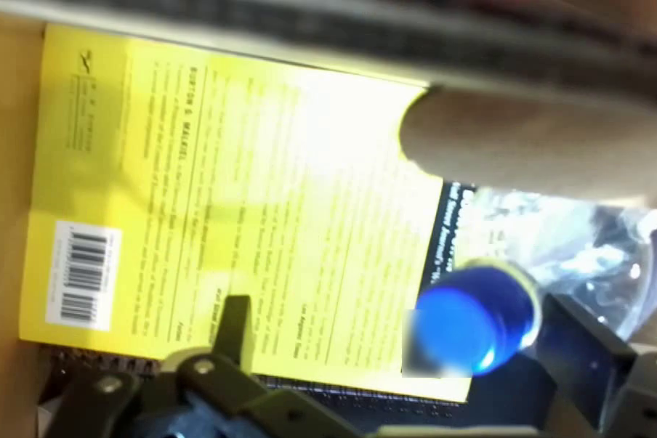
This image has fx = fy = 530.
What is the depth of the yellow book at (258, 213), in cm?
23.2
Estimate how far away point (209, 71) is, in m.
0.218
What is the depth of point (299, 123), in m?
0.227
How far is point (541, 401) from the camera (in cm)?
32.6
